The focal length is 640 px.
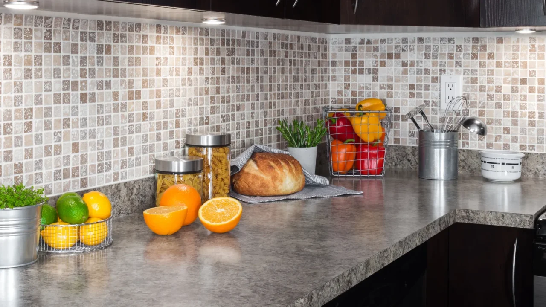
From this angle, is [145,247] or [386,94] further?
[386,94]

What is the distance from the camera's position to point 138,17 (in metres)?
1.65

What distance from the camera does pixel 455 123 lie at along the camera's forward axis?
2508 mm

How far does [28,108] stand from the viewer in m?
1.43

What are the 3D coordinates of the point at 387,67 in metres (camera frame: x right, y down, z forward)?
(0.47, -0.35, 2.62)

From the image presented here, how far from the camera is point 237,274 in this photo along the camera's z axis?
1.20 m

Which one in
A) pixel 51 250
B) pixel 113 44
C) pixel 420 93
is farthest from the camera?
pixel 420 93

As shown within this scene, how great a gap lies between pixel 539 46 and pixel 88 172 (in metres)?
1.66

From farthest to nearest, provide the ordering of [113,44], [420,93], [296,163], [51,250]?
[420,93], [296,163], [113,44], [51,250]

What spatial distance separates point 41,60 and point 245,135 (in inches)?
35.0

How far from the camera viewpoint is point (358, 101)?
106 inches

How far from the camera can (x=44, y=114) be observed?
1474mm

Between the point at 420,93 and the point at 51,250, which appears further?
the point at 420,93

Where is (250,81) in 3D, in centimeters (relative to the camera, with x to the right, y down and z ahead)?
(-8, -25, 222)

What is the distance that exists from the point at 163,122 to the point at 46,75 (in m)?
0.44

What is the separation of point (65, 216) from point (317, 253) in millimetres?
541

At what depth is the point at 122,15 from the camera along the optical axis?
5.11 feet

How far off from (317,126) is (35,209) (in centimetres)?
127

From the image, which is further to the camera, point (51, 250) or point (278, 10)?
point (278, 10)

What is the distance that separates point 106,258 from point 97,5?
1.67ft

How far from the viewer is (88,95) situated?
5.19ft

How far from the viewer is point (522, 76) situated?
237 centimetres

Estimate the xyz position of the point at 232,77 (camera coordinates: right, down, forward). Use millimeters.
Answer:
(-135, -251, 2127)
